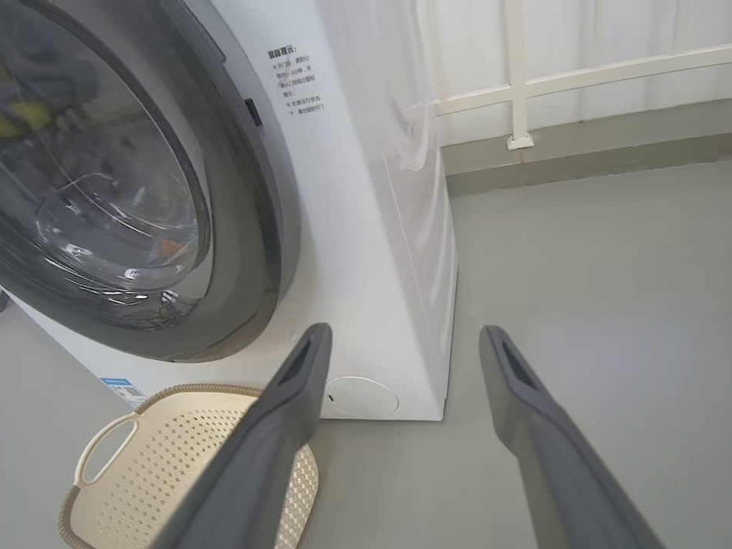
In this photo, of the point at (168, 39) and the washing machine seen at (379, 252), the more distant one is the washing machine seen at (379, 252).
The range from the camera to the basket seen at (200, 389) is 53.4 cm.
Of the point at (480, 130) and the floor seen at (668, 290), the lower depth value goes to the floor seen at (668, 290).
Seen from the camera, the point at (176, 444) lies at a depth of 56.6 cm.
